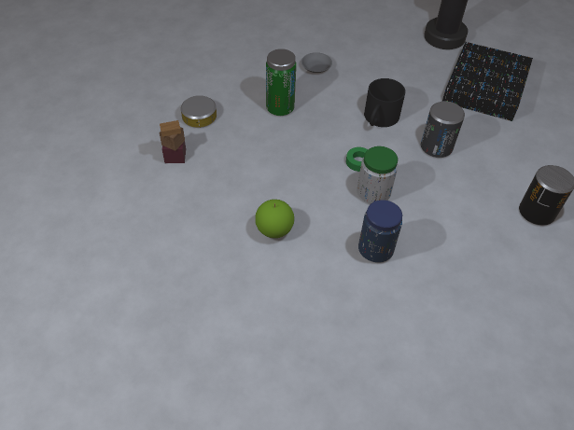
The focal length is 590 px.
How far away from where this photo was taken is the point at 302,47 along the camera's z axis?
5.287 feet

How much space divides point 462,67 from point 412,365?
31.73 inches

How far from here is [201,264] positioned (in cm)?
115.9

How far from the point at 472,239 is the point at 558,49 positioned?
73.2 centimetres

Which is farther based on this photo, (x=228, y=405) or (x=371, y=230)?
(x=371, y=230)

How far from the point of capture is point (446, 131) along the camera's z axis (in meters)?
1.290

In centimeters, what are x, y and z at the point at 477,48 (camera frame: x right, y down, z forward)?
(49.0, -42.8, 154.0)

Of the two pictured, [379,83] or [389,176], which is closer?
[389,176]

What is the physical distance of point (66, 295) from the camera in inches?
43.54

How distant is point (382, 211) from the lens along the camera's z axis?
3.619 ft

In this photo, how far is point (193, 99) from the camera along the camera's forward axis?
1.415 m

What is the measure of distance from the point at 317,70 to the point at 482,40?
0.477m

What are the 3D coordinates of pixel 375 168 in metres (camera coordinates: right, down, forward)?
(0.177, -0.093, 1.183)

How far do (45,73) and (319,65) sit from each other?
28.59 inches

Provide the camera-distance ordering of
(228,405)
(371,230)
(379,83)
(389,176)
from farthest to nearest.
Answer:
(379,83)
(389,176)
(371,230)
(228,405)

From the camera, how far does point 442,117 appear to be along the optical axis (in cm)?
127.9

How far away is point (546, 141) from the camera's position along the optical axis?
4.589ft

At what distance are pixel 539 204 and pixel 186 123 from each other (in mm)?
799

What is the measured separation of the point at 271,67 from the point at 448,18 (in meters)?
0.547

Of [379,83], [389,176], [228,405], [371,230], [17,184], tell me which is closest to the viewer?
[228,405]

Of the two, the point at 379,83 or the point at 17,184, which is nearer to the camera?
the point at 17,184

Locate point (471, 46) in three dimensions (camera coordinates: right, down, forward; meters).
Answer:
(0.478, -0.438, 1.547)

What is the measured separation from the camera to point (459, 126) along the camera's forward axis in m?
1.291
